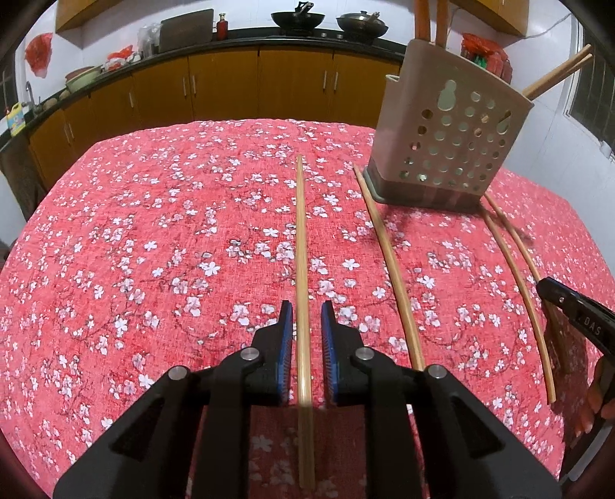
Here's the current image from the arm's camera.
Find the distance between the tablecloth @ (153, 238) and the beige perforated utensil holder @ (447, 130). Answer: They're about 242 mm apart.
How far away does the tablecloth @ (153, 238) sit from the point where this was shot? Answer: It's roughly 154 mm from the lens.
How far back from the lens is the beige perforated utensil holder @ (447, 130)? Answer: Its depth is about 143 mm.
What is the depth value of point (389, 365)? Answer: Roughly 69 mm from the viewpoint.
